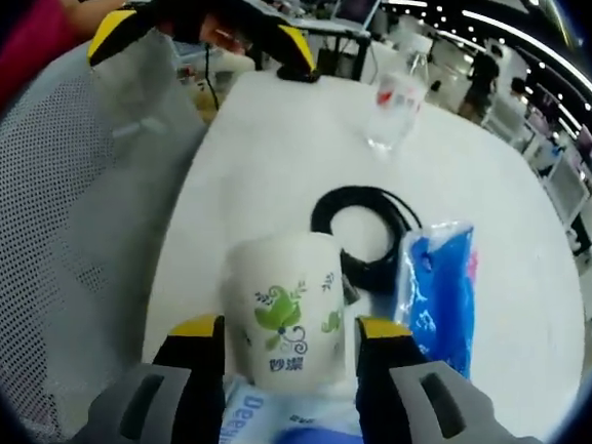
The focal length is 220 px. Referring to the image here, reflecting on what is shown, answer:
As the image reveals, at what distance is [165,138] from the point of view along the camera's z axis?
201 mm

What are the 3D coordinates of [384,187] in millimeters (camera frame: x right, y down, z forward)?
(104, -41, 239)

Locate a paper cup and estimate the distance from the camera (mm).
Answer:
(285, 312), 94 mm

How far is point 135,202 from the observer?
0.163 m

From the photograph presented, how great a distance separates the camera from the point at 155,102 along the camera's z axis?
176 millimetres

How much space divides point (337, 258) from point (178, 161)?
0.215 m

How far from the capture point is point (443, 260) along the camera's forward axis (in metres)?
0.142

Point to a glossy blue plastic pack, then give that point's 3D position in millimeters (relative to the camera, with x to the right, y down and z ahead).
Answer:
(435,289), at (108, 52, 138)

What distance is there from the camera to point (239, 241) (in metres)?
0.178

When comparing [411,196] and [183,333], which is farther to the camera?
[411,196]

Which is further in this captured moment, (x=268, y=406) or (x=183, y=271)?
(x=183, y=271)

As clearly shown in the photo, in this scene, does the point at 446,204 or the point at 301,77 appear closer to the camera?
the point at 446,204

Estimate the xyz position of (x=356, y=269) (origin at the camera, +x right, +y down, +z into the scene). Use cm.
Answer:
(4.7, 3.7, 16.3)

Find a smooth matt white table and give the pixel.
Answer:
(499, 239)

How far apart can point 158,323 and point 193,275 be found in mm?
50

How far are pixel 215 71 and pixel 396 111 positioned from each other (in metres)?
1.374

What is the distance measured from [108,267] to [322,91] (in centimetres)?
45.7

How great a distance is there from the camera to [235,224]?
18.7 centimetres

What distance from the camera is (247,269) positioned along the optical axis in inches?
4.26

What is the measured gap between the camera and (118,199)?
0.467 feet
